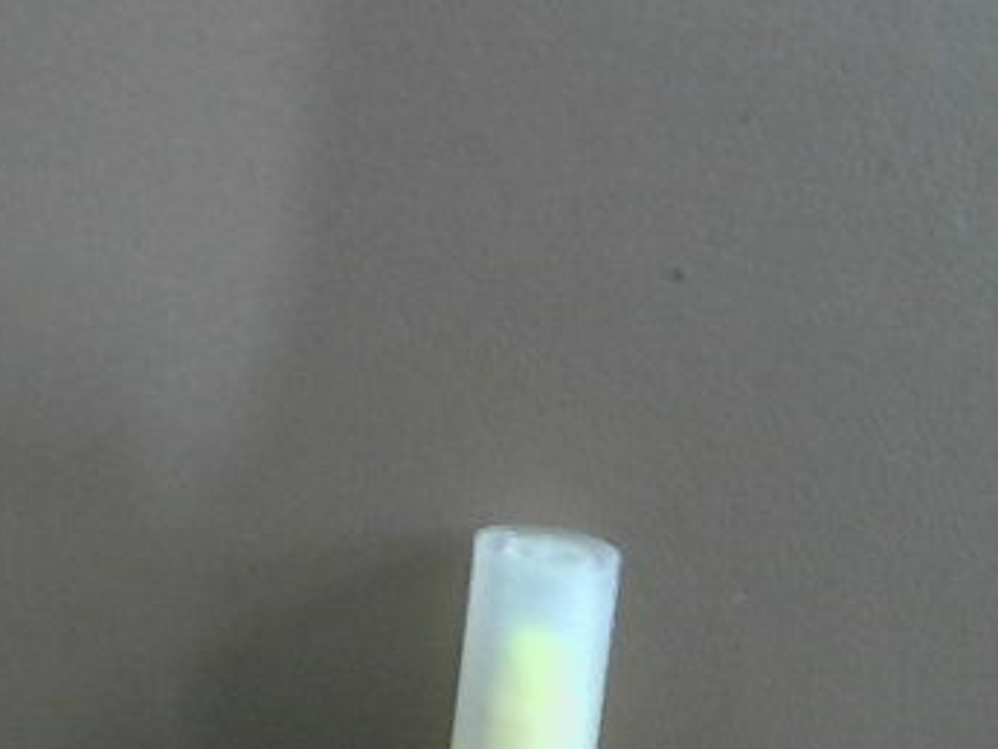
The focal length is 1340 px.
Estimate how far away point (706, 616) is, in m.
0.152
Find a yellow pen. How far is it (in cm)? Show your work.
Location: (541, 587)
Edge pixels: (453, 724), (597, 741)
Span in pixels = sqrt((597 - 453)^2 + (741 - 724)^2) = 145 px
True span: about 1.6 cm
Distance = focal length * true span / span in pixels = 1340 * 1.6 / 145 = 14.8 cm
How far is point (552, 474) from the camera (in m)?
0.151
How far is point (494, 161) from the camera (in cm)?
14.9
